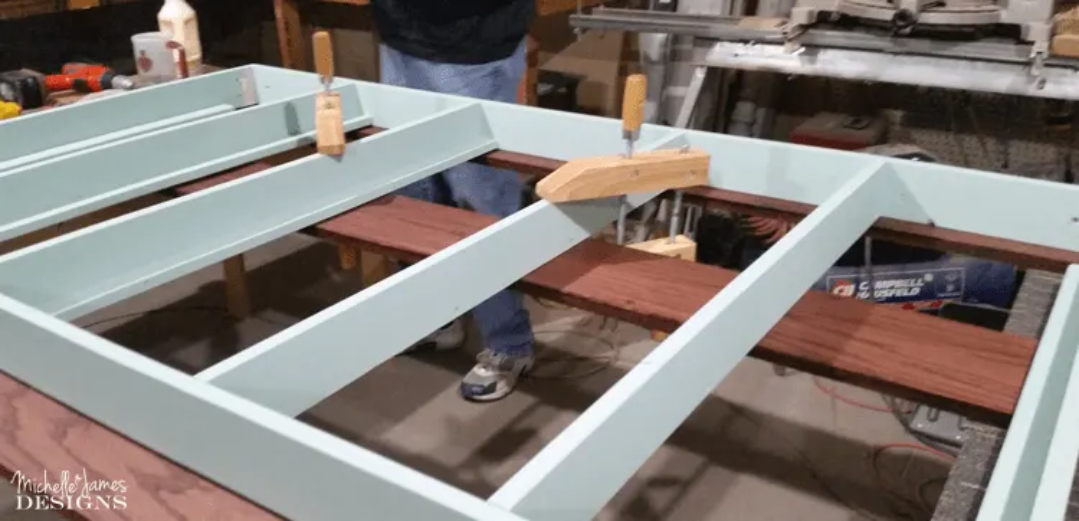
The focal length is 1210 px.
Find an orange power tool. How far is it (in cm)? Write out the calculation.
Pixel: (87, 79)
Edges: (45, 78), (134, 82)
Apparent span = √((134 - 45)² + (82 - 78)²) = 89 px
True span ≈ 21.7 cm
Distance from the camera = focal length × true span / apparent span = 1210 × 21.7 / 89 = 295.0 cm
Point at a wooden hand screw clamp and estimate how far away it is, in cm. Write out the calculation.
Pixel: (633, 179)
Edges: (607, 156), (694, 242)
Apparent span = √((694 - 607)² + (242 - 156)²) = 122 px
True span ≈ 21.3 cm
Distance from the camera = focal length × true span / apparent span = 1210 × 21.3 / 122 = 211.3 cm
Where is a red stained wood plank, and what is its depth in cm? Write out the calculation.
Pixel: (686, 288)
Edges: (324, 225), (1020, 380)
Apparent span = √((1020 - 324)² + (380 - 225)²) = 713 px
True span ≈ 115.3 cm
Distance from the camera = focal length × true span / apparent span = 1210 × 115.3 / 713 = 195.7 cm
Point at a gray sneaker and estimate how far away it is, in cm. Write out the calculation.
Pixel: (494, 376)
Edges: (461, 393), (534, 357)
Apparent span = √((534 - 461)² + (393 - 357)²) = 81 px
True span ≈ 22.7 cm
Distance from the camera = focal length × true span / apparent span = 1210 × 22.7 / 81 = 339.1 cm
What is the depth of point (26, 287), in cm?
190.3
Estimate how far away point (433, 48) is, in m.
2.992
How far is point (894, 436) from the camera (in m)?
3.267
